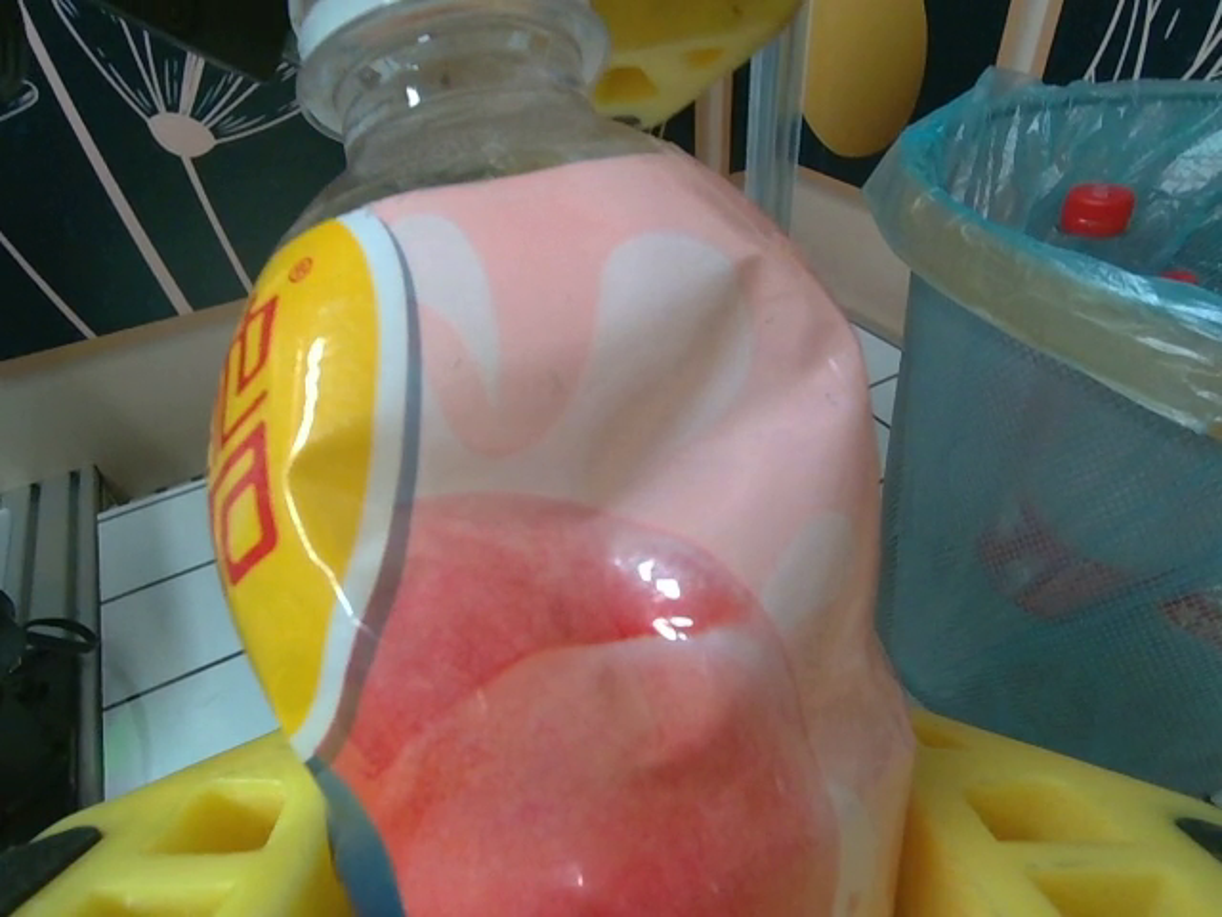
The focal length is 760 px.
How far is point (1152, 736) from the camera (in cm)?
32.8
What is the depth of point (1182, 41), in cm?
47.7
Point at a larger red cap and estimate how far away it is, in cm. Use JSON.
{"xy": [1096, 211], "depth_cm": 36.6}
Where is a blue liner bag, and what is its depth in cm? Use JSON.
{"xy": [1051, 602], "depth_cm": 31.0}
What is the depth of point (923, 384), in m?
0.326
